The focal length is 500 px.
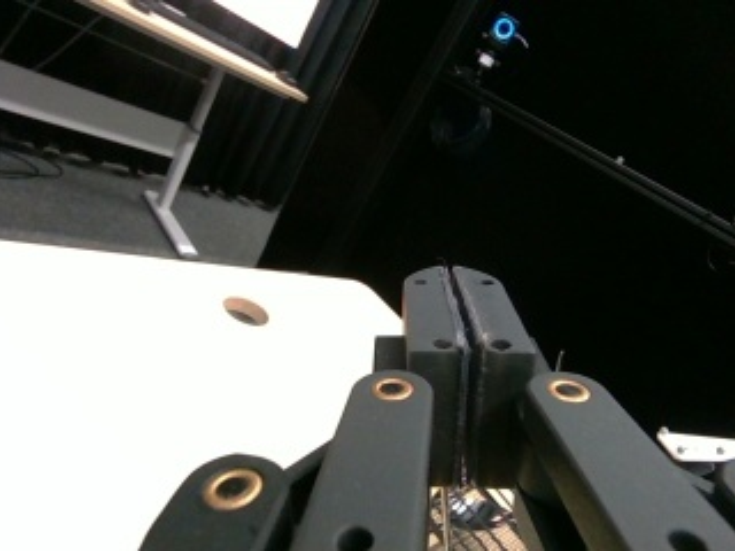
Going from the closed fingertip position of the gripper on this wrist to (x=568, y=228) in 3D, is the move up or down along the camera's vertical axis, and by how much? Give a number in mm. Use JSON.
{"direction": "up", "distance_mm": 142}

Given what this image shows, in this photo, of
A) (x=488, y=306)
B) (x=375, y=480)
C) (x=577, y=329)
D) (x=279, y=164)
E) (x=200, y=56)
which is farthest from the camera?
(x=279, y=164)

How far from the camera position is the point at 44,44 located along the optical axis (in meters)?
1.797

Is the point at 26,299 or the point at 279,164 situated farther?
the point at 279,164

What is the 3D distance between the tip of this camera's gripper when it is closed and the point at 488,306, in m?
0.021

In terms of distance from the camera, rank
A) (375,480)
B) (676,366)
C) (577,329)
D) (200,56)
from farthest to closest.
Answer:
(200,56) > (577,329) > (676,366) > (375,480)

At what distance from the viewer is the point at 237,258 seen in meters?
2.167

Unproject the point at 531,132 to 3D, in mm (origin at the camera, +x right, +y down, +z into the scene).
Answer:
(482, -420, 1425)

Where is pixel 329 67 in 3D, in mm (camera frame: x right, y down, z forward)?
(-183, -1036, 2500)

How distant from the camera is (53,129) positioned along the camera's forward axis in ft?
6.934

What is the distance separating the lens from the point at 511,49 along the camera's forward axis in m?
1.518

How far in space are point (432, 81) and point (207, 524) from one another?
1.696m

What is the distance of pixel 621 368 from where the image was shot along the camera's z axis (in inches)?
49.87

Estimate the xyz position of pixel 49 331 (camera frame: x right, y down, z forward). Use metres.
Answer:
(-0.226, 0.040, 0.372)

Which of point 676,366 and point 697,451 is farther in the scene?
point 676,366

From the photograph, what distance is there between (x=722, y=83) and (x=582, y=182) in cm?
39.5

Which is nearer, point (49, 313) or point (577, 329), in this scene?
point (49, 313)

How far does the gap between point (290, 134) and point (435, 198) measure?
119.4 centimetres

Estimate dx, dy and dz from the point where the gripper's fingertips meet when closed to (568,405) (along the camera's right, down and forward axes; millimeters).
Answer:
(9, 10, -47)

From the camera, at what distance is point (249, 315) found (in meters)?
0.520

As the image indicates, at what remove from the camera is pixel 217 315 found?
492 mm

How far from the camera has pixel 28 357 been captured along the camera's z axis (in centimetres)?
34.5

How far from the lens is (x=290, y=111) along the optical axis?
2520 millimetres

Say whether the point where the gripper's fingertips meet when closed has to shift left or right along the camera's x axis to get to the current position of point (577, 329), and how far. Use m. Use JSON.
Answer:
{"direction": "right", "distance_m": 0.570}

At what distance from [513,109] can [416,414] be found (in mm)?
1539

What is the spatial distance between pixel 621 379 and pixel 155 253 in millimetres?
1600

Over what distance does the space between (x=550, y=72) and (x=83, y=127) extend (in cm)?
159.4
